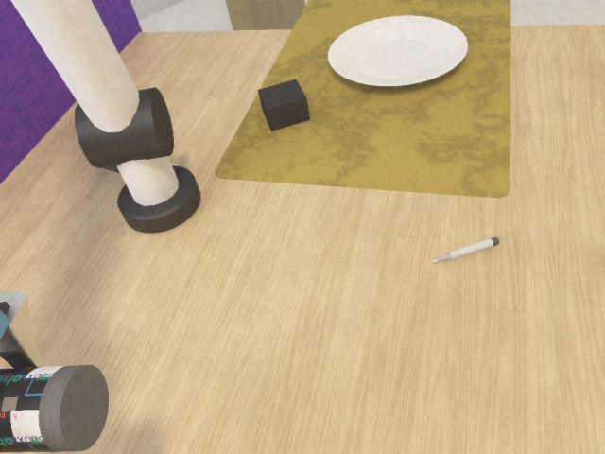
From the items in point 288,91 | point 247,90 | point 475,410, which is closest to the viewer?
point 475,410

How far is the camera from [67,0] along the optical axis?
513 mm

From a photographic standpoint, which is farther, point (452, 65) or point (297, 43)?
point (297, 43)

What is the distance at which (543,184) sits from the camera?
712mm

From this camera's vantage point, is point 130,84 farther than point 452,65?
No

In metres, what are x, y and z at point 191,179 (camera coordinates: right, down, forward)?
(-0.163, -0.070, 0.774)

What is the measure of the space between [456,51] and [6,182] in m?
0.813

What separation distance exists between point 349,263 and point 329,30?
0.625m

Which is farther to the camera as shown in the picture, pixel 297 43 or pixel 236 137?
pixel 297 43

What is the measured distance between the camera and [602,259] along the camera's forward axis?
616 millimetres

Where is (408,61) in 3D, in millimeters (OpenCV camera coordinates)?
(194, -301, 963)

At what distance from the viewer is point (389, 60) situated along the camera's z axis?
977 mm

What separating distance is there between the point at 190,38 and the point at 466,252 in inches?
32.48

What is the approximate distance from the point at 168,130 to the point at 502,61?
0.596 meters

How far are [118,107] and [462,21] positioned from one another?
729mm

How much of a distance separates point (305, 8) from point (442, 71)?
17.07 inches

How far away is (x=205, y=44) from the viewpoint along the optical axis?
113.8 centimetres

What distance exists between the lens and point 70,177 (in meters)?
0.880

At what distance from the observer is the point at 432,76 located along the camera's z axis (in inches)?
35.08

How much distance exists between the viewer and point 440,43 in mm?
981

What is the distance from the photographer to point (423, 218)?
2.303ft

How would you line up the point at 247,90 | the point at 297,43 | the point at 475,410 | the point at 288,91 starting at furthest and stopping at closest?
the point at 297,43 → the point at 247,90 → the point at 288,91 → the point at 475,410

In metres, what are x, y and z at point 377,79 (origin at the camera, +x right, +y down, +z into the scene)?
(0.133, -0.259, 0.932)
